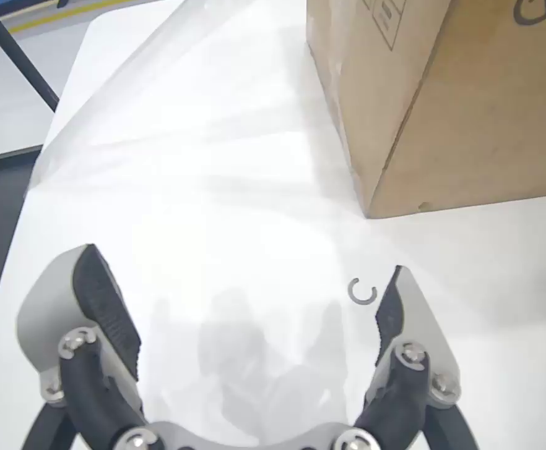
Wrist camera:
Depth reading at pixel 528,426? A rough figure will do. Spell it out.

Fifteen centimetres

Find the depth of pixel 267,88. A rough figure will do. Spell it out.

Thirty centimetres

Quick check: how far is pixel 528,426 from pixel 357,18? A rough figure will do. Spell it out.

Twenty-five centimetres

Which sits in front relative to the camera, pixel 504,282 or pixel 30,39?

Pixel 504,282

